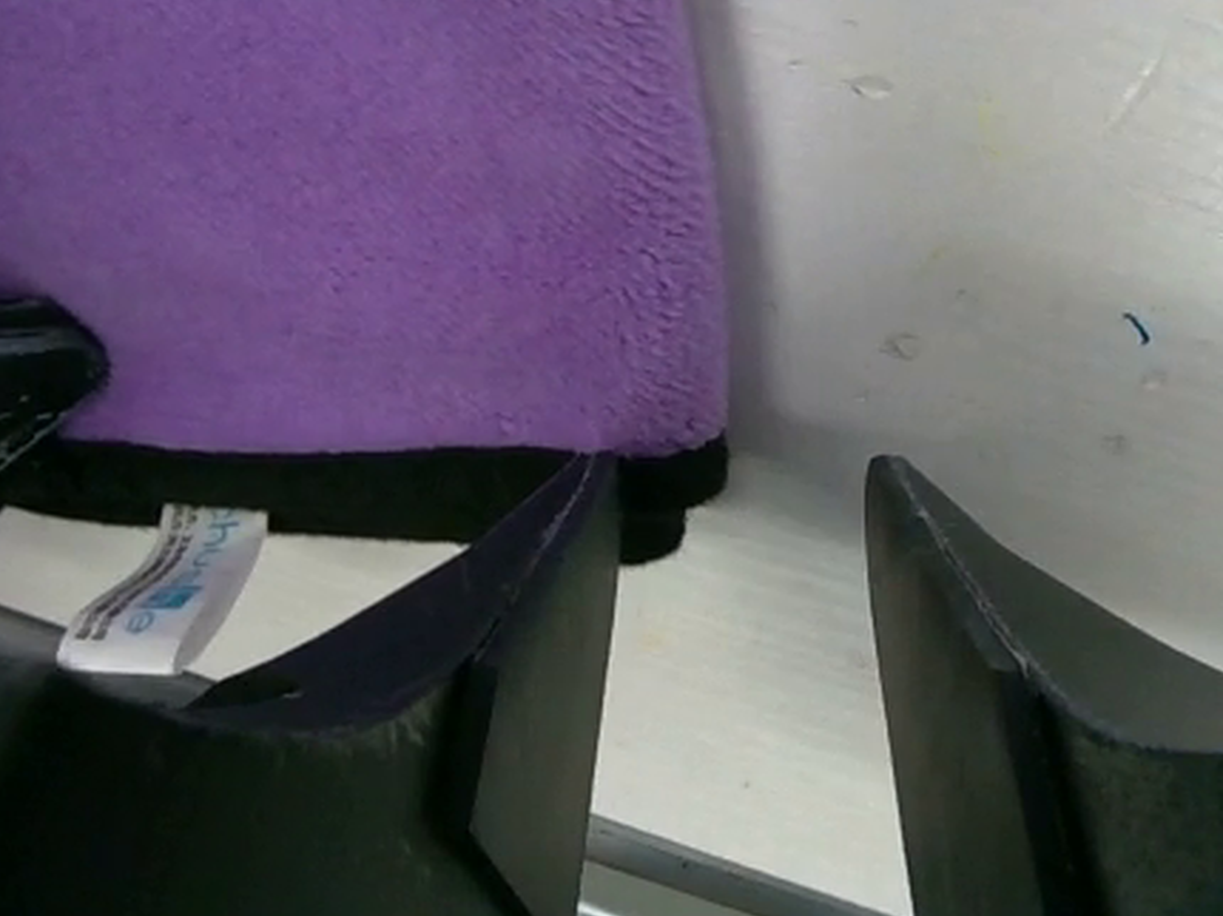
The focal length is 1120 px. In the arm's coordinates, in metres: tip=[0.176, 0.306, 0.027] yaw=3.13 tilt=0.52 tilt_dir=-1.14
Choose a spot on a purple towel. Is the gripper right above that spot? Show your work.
Purple towel: at (274, 21)
Where the gripper would land: (770, 425)
Gap right in the image ≈ -0.061 m
Gap up in the image ≈ 0.058 m
Image right, in the arm's axes = (cos(yaw), sin(yaw)) = (cos(3.13), sin(3.13)) = (-1.000, 0.012)
Image up, in the arm's axes = (-sin(yaw), cos(yaw)) = (-0.012, -1.000)
Move = gap right × image right + gap up × image up = -0.061 × (-1.000, 0.012) + 0.058 × (-0.012, -1.000) = (0.060, -0.059) m
Target = tip + move = (0.176, 0.306) + (0.060, -0.059) = (0.236, 0.247) m
Length of the move = √(0.060² + (-0.059)²) = 0.084 m
Lined up (within 0.02 m)? 0.084 ≥ 0.02, so no
